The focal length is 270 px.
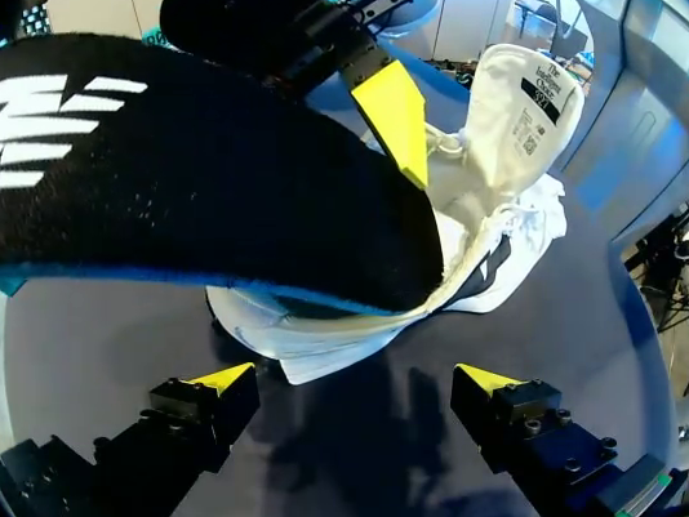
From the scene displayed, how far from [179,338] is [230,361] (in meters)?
0.05

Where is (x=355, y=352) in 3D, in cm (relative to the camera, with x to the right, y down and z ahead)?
(0.7, 5.9, 16.4)

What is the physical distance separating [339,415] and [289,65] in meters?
0.21

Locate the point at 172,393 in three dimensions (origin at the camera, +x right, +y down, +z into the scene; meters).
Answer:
(-0.054, 0.041, 0.065)

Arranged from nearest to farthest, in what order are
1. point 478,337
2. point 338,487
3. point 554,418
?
point 554,418 < point 338,487 < point 478,337

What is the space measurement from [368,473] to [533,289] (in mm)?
205

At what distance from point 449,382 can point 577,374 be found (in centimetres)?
13.5

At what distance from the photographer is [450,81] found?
1.274 ft

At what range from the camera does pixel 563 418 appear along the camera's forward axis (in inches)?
1.91

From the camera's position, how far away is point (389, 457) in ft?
0.48

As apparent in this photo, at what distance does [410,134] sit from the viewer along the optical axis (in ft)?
0.26

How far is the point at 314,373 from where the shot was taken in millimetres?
168

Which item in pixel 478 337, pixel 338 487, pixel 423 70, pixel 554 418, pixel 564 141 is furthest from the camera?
pixel 423 70

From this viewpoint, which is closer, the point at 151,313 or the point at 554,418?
the point at 554,418

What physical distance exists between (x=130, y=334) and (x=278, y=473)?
0.18 m

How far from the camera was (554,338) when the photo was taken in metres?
0.18

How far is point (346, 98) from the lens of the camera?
0.35 meters

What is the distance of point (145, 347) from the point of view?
18.3 cm

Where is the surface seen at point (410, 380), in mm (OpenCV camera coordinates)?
(46, 86, 174)

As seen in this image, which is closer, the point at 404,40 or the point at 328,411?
the point at 328,411

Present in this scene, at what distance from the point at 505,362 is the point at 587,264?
0.17 m

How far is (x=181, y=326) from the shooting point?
7.59 inches

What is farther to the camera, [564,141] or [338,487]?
[338,487]
